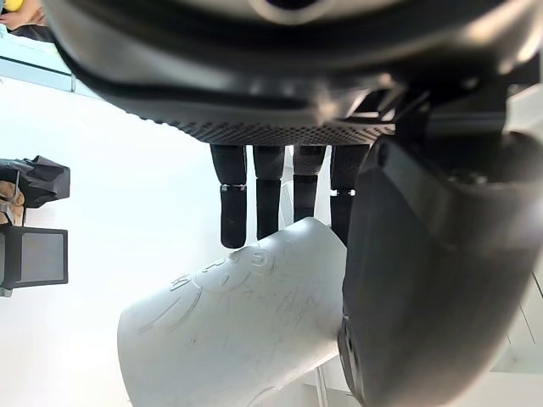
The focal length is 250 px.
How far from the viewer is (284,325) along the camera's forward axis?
9.6cm

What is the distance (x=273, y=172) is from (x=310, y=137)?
7.1 centimetres

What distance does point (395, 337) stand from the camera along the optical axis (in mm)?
56

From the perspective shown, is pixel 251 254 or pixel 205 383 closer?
pixel 205 383

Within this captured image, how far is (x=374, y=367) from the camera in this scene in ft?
0.214

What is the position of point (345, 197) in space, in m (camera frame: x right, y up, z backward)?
(0.031, 0.010, -0.125)

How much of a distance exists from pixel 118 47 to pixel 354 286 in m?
0.073

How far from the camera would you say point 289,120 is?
61mm

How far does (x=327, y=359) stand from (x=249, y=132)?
0.095 metres

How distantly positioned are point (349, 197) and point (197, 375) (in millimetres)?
98

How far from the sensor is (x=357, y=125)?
63 mm

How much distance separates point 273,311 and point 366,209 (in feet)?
0.193

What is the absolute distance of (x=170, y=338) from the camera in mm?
92

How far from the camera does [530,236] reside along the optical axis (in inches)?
1.55

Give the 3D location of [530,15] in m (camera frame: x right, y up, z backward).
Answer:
(0.038, 0.031, -0.036)

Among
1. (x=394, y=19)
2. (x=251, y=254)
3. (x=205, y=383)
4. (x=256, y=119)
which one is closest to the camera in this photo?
(x=394, y=19)

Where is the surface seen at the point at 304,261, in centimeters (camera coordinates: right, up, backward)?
(0.9, -1.9, -10.8)

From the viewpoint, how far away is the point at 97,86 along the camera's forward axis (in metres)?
0.053

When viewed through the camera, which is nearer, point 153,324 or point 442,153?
point 442,153

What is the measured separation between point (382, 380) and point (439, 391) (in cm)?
1.3

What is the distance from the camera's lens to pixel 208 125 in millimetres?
68

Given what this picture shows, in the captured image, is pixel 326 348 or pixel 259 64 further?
pixel 326 348

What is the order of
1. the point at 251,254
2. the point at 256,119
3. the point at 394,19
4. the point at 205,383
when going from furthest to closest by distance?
the point at 251,254
the point at 205,383
the point at 256,119
the point at 394,19
